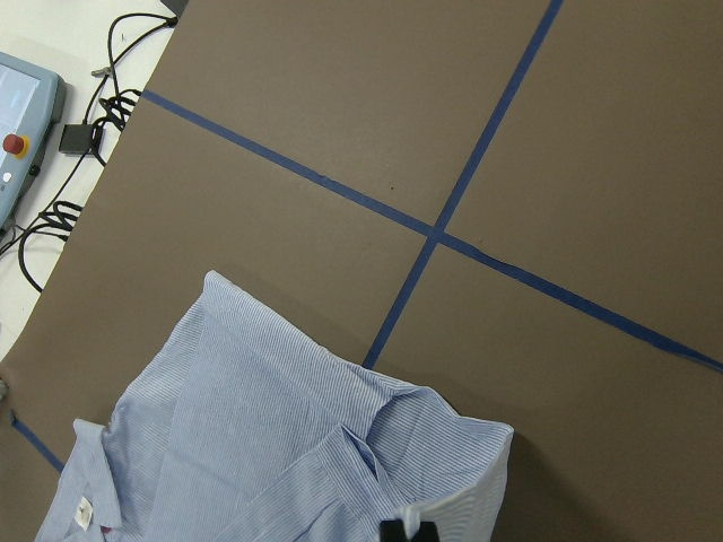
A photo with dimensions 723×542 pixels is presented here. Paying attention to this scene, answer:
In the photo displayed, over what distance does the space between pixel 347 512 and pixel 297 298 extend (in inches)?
7.40

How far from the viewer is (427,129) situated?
47.1 cm

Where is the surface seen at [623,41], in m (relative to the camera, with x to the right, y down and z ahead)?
(0.210, -0.185, 0.422)

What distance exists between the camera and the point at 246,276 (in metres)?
0.514

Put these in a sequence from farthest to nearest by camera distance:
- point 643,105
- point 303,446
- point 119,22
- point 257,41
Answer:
point 119,22, point 257,41, point 303,446, point 643,105

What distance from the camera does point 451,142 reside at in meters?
0.460

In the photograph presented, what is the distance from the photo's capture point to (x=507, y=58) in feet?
1.492

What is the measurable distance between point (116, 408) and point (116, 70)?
51.7cm

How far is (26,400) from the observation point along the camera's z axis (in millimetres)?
593

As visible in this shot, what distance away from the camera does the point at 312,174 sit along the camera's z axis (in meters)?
0.507

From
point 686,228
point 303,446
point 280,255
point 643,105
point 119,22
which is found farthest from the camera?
point 119,22

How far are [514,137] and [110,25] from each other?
691 mm

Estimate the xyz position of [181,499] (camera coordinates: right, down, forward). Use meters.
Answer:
(-0.171, 0.217, 0.492)

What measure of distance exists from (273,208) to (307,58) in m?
0.160

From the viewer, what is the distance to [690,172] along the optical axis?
0.387 m

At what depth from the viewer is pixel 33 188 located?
801 millimetres

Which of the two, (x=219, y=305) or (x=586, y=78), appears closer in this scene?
(x=586, y=78)

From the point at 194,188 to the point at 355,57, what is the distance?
0.215 metres

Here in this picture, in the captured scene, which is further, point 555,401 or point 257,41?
point 257,41

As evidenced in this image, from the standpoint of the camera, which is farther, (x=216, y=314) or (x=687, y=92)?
(x=216, y=314)

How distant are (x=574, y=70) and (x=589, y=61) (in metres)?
0.013

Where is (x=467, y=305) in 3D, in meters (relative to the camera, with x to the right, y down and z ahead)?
(0.086, 0.030, 0.430)

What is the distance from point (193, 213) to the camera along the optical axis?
1.812 ft
